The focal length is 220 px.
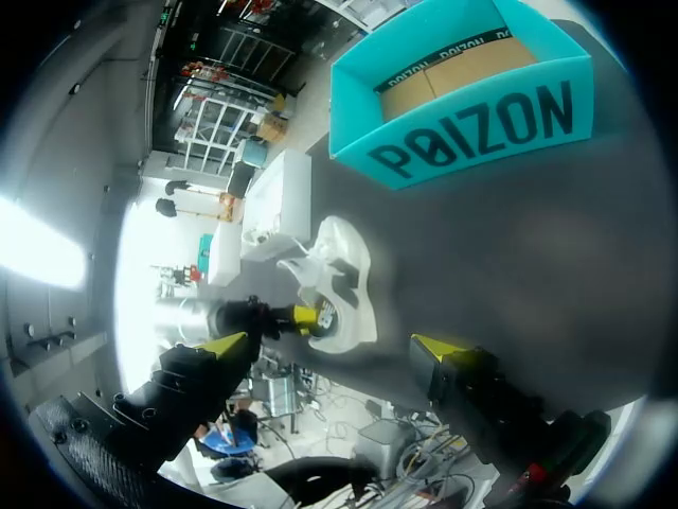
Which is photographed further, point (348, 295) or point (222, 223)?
point (222, 223)

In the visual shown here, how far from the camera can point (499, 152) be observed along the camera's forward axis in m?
0.230

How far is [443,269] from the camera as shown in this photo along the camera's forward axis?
0.320m

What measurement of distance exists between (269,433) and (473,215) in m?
3.692

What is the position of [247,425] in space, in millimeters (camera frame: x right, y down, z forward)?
(-875, 1750, 1695)

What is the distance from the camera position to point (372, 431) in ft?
3.016

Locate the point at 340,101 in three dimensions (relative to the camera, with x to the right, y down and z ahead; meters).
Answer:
(0.016, -0.291, 0.350)

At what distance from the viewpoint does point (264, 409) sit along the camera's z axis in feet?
6.015

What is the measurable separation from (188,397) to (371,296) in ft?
1.317

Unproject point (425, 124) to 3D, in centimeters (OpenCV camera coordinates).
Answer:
(11.1, -15.7, 21.7)

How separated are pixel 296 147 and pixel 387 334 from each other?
2.703 metres

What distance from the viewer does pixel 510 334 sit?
0.219m

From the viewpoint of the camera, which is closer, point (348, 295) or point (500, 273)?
point (500, 273)

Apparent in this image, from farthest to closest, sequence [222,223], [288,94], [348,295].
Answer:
[288,94]
[222,223]
[348,295]

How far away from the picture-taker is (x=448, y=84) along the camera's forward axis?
0.299 metres

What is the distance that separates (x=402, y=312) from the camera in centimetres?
37.2

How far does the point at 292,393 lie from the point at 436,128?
2.294 meters

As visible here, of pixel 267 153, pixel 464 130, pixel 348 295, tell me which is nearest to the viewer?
pixel 464 130

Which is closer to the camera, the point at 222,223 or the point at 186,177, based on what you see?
the point at 222,223

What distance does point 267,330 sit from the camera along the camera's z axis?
39.3 centimetres

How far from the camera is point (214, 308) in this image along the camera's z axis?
0.371m

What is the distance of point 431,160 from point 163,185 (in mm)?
5203

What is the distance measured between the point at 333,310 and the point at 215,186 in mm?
4861
